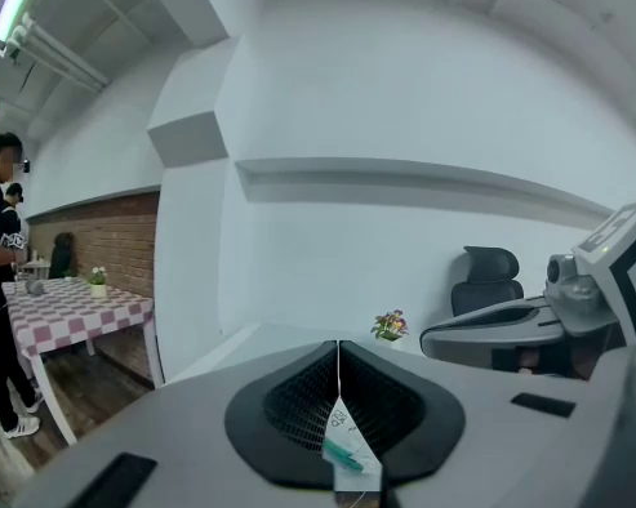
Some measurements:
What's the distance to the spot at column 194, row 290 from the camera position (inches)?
Approximately 30.5 inches.
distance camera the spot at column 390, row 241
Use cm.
83.7 centimetres.
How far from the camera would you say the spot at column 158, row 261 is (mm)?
Around 815 millimetres.
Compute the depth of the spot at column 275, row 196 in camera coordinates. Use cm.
90.7 centimetres from the camera.
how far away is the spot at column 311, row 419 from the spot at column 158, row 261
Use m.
It comes to 1.064 metres.
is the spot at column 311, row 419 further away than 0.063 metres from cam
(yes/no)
Yes
